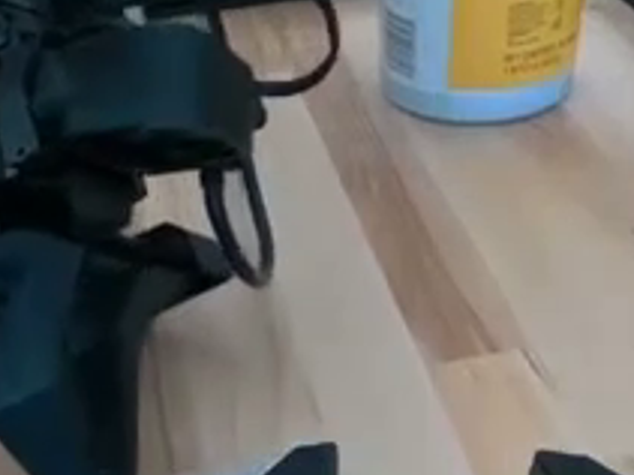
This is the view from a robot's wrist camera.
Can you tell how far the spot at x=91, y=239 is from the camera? 32.3 cm.
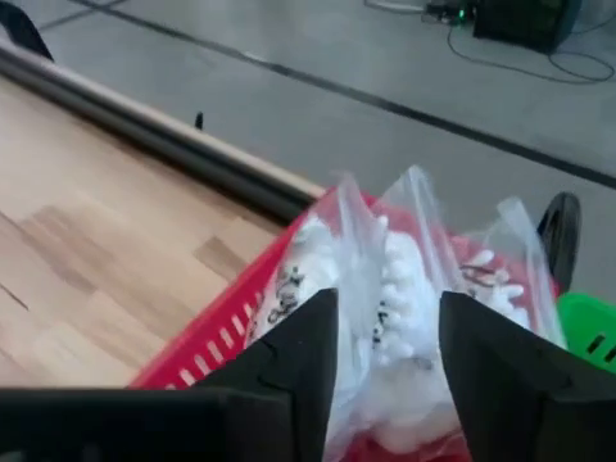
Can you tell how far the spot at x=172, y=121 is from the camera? 34.7 cm.
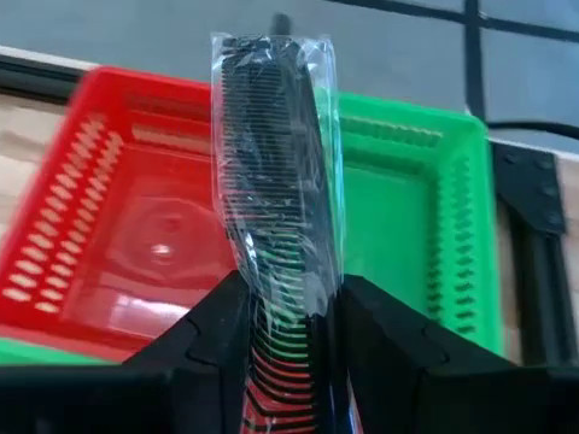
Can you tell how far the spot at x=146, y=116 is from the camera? 24.0 cm.
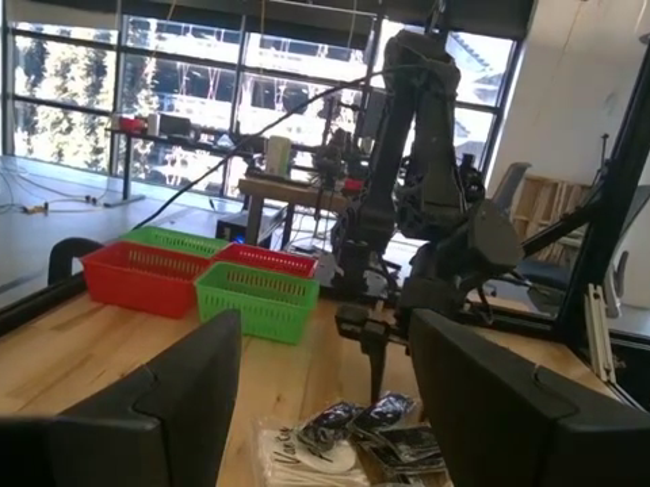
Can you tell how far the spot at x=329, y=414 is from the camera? 39.1 cm.
